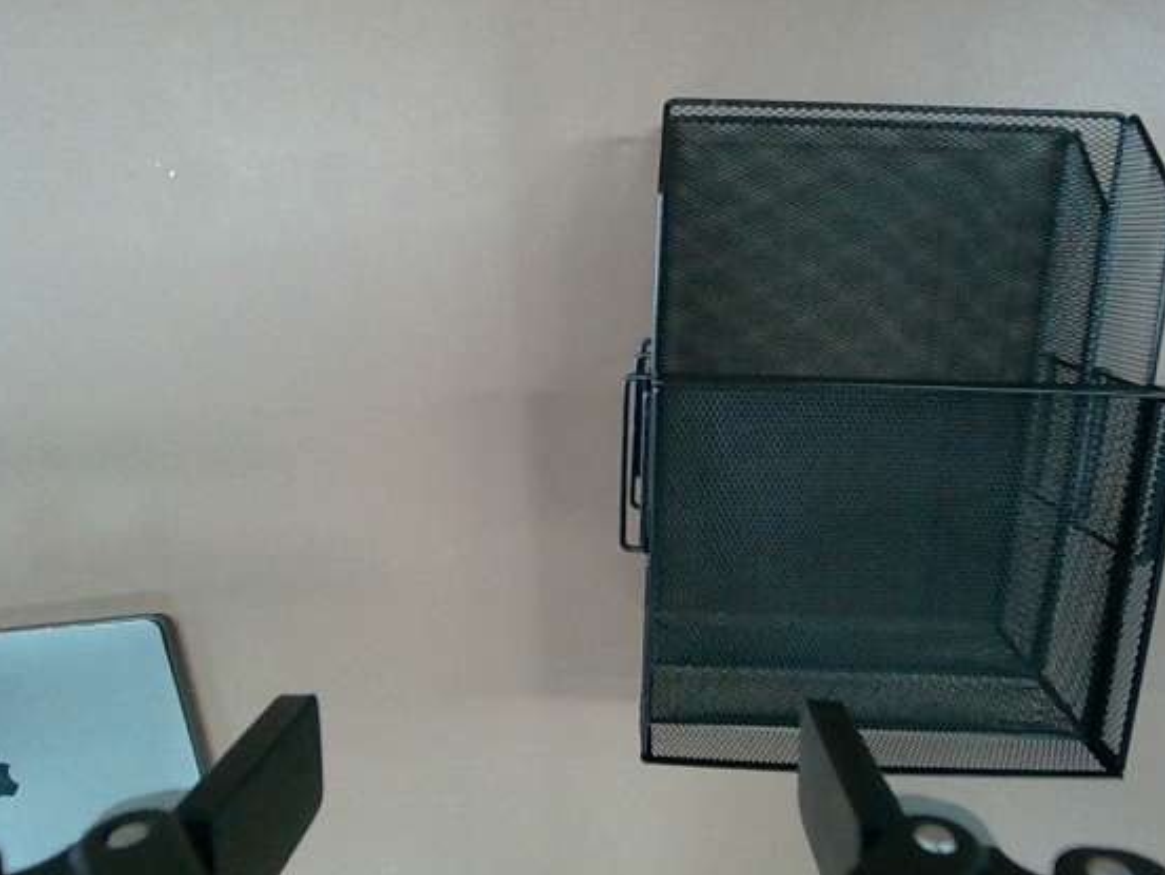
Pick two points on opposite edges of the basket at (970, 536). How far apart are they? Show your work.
Actual span ≈ 37.2 cm
Edge pixels: (897, 767), (914, 108)
Span in pixels = √((914 - 897)² + (767 - 108)²) = 659 px
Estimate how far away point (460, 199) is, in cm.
50.4
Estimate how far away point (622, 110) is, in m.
0.490
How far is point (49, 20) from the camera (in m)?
0.488
